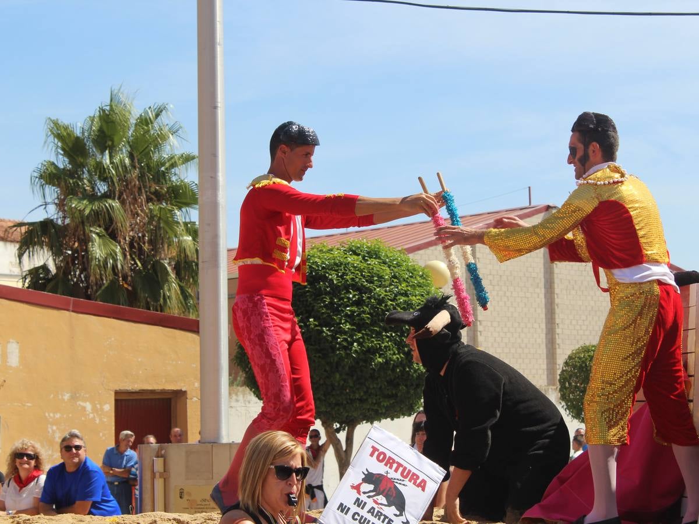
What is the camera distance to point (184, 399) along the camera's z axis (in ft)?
57.7

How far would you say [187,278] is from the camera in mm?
20819

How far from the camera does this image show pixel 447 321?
5789 mm

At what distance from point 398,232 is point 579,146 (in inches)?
969

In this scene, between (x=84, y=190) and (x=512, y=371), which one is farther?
(x=84, y=190)

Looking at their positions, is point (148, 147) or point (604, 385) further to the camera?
point (148, 147)

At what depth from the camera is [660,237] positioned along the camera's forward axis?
4.98 metres

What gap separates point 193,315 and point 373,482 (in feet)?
53.9

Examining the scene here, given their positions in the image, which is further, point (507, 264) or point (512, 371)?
point (507, 264)

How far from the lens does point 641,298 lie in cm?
480

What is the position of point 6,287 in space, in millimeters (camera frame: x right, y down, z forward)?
(-5138, 379, 15339)

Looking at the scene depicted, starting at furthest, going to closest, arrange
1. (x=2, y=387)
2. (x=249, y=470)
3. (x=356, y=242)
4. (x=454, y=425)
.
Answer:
(x=356, y=242), (x=2, y=387), (x=454, y=425), (x=249, y=470)

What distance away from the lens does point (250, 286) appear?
5.51 m

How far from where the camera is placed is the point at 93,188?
20629 mm

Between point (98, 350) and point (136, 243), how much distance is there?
4.64m

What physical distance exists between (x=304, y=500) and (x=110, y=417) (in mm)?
12536

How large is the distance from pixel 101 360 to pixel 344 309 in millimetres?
4021

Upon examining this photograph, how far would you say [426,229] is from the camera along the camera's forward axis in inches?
1111

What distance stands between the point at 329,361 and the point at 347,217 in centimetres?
1157

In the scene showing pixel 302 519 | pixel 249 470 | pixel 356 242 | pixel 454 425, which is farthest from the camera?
pixel 356 242

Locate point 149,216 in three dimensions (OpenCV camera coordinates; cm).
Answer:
(-400, -91, 2045)

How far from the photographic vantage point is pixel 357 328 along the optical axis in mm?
17187

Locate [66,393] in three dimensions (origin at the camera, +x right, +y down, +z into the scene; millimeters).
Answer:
(-4336, 2014, 15702)
